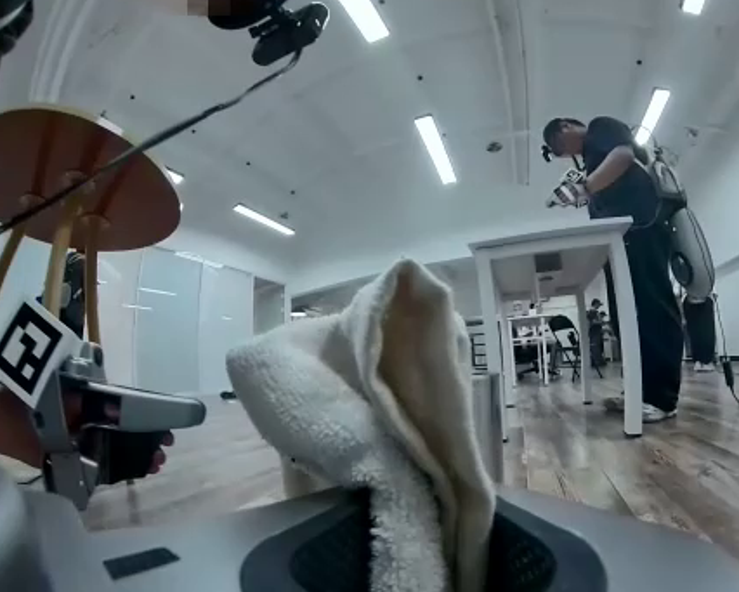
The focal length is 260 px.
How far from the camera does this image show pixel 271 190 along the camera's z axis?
196.63 inches

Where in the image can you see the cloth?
[387,426]

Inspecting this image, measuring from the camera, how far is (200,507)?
445mm

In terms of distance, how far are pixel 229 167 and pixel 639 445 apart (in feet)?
18.507

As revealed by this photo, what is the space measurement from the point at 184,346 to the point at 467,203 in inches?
219.20

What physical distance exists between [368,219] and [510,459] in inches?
214.83

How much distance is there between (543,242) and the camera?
0.809m

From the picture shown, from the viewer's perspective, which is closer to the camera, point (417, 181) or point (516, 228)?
point (516, 228)

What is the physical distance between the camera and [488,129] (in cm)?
338.4

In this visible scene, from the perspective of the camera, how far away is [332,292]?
6.110 meters

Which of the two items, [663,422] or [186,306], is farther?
[186,306]

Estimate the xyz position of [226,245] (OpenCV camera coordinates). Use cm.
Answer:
(-285.0, -105.9, 518.5)

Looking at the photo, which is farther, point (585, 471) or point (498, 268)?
point (498, 268)

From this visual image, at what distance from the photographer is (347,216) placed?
5878mm

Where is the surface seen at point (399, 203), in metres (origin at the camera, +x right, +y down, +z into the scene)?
(0.569, -1.867, 5.299)

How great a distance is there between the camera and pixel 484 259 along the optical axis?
925 millimetres

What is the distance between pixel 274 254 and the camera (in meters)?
6.233

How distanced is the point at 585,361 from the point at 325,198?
5.304 metres
